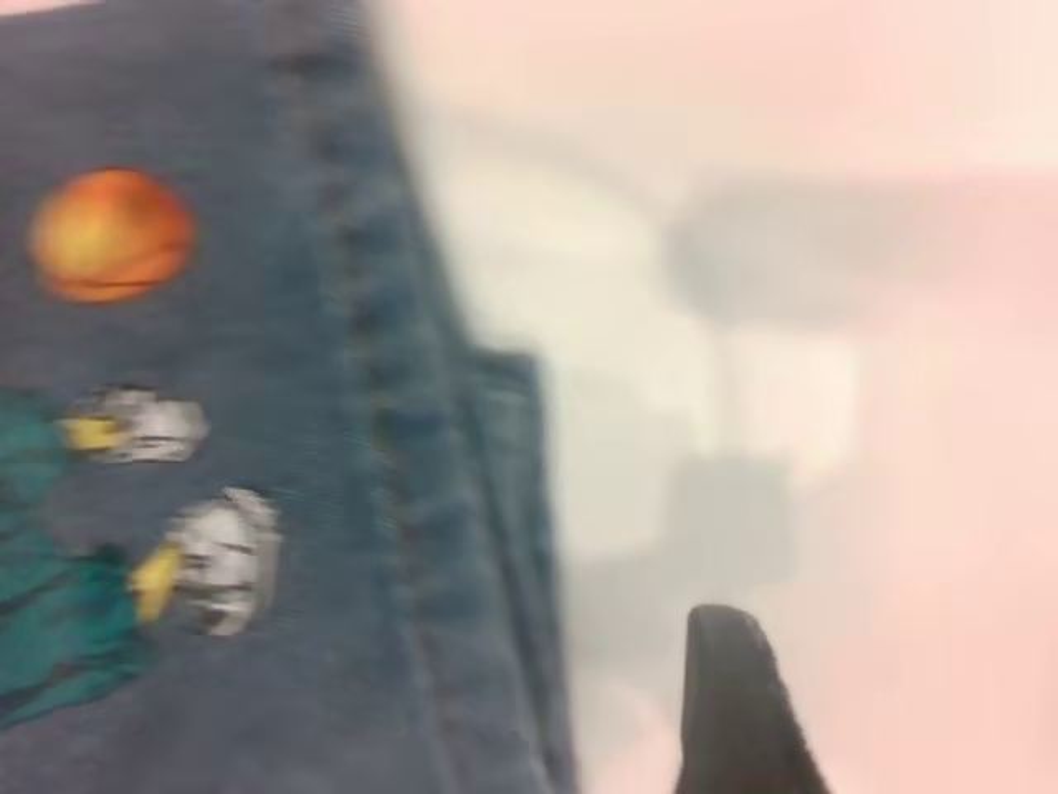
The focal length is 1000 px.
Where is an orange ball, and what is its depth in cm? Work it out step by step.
Location: (111, 239)
Opposite edges: (37, 260), (186, 210)
Apparent size = √((186 - 37)² + (260 - 210)²) = 157 px
Real size ≈ 3.4 cm
Depth = focal length × real size / apparent size = 1000 × 3.4 / 157 = 21.7 cm
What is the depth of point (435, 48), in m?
0.223
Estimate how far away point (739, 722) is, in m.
0.096
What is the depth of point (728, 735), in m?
0.093
